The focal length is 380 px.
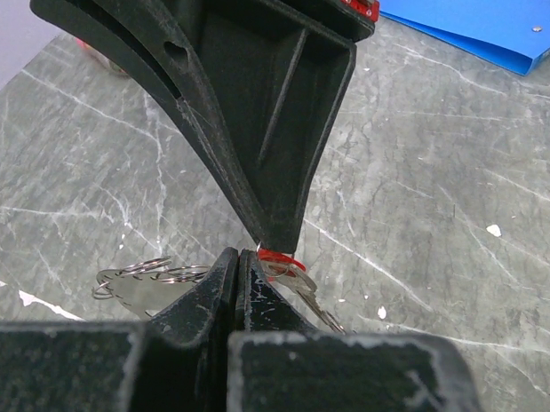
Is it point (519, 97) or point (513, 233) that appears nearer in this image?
point (513, 233)

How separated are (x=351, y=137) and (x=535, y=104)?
164 mm

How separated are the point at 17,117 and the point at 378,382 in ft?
1.911

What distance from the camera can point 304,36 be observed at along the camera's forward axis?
0.418 feet

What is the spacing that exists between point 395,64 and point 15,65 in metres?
0.532

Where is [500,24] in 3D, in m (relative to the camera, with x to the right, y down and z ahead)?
(0.226, -0.182, 0.394)

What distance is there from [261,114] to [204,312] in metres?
0.076

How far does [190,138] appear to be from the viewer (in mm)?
138

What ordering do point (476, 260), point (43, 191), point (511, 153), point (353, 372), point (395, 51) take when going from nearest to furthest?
point (353, 372), point (476, 260), point (511, 153), point (43, 191), point (395, 51)

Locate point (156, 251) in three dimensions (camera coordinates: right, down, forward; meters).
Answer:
(-0.103, 0.040, 0.330)

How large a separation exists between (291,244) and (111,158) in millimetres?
326

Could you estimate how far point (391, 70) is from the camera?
41.0cm

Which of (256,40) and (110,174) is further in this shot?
(110,174)

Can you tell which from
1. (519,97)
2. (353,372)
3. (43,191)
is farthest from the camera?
(43,191)

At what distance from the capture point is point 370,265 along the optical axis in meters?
0.291

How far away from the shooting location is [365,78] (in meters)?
0.409

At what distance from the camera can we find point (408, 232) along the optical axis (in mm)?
302

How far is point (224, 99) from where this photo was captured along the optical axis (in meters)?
0.127

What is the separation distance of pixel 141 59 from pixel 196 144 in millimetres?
33

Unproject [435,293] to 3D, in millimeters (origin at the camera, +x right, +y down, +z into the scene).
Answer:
(112, 61, 272)

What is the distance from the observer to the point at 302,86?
0.466ft

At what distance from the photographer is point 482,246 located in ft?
0.938

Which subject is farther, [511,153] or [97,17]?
[511,153]
